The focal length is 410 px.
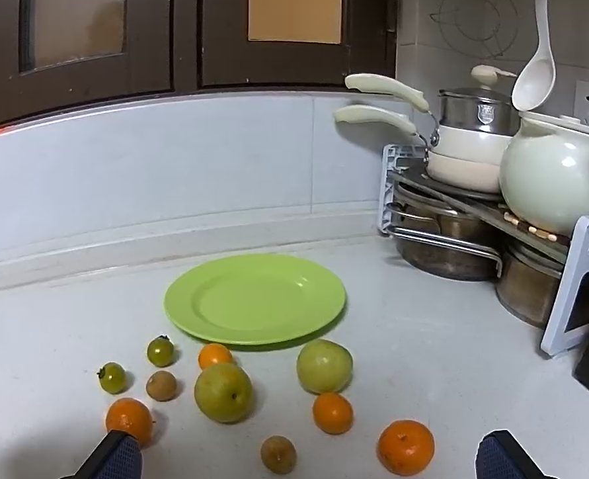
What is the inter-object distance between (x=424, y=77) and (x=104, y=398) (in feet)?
2.209

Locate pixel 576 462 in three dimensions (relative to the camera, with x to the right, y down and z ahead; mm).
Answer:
(240, 176, 243)

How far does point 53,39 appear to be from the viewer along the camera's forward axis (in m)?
0.532

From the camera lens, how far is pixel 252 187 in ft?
2.129

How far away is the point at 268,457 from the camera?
0.256 m

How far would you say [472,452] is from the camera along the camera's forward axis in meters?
0.270

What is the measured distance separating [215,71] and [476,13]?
1.439 ft

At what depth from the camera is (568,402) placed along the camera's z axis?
1.025 feet

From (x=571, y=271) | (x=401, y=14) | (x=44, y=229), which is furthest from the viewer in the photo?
(x=401, y=14)

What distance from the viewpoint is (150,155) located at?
58.0 centimetres

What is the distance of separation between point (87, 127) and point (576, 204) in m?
0.633

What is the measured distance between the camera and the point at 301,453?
0.915ft

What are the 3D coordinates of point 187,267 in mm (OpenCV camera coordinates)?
(-162, 39, 600)

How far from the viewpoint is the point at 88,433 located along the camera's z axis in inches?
11.33

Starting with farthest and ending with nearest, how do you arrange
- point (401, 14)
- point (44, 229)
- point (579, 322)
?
point (401, 14) > point (44, 229) > point (579, 322)

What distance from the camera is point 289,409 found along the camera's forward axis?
0.326 metres

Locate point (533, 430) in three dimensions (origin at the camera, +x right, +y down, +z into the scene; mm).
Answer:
(213, 160, 285)

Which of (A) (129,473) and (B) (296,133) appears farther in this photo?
(B) (296,133)

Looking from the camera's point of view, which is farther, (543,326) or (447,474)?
(543,326)

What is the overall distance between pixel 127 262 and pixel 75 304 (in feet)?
0.409

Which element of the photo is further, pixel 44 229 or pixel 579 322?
pixel 44 229

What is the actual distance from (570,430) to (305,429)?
0.249 meters

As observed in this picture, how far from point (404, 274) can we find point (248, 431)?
1.179 ft
